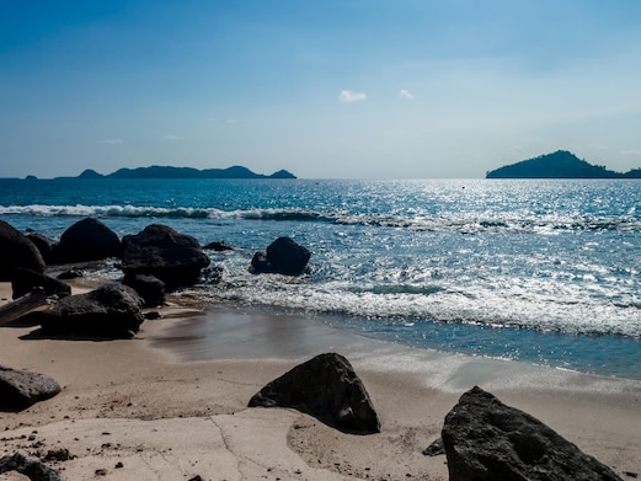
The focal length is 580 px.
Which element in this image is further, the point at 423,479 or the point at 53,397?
the point at 53,397

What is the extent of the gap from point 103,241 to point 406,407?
17098mm

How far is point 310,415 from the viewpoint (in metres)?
5.97

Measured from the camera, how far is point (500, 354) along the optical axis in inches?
350

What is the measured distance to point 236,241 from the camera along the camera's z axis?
26.4 metres

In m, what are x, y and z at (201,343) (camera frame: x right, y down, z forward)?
(-1.93, 1.67, 9.35)

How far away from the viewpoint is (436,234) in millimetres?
30234

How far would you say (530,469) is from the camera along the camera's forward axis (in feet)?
12.8

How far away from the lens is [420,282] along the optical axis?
1552 centimetres

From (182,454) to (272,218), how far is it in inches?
1430

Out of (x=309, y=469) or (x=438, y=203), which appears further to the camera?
(x=438, y=203)

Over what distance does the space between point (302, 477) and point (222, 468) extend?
632mm

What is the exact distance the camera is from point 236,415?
589 centimetres

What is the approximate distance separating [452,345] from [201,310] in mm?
5561

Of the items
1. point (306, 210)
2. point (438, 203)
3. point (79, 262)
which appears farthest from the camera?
point (438, 203)

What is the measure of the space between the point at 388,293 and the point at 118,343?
695 cm

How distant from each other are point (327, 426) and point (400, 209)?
47981 mm

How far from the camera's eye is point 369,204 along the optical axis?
60.6 m

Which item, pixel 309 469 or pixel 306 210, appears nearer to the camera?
pixel 309 469

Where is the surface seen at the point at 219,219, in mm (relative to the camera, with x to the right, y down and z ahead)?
(-6956, -1440, 39975)

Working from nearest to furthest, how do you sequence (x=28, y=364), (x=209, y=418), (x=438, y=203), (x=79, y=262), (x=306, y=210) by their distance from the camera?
(x=209, y=418), (x=28, y=364), (x=79, y=262), (x=306, y=210), (x=438, y=203)

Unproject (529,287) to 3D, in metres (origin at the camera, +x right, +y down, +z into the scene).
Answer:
(5.30, 1.18, 14.64)

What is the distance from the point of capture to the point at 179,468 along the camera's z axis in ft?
14.7
